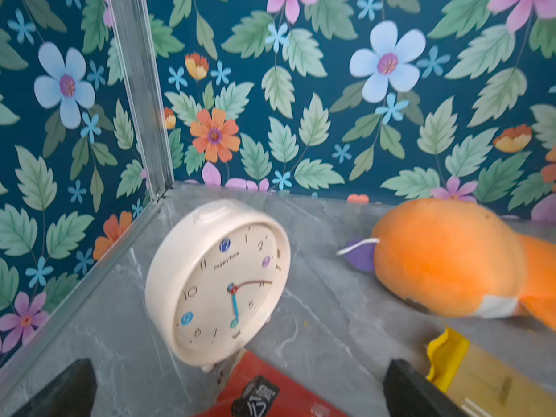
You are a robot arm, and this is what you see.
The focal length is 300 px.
orange plush whale pixel ... (456, 260)
camera range to the spot at (503, 367) ... 249 mm.
the cream clock camera distance ... 229 mm.
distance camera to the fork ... Not in the image.
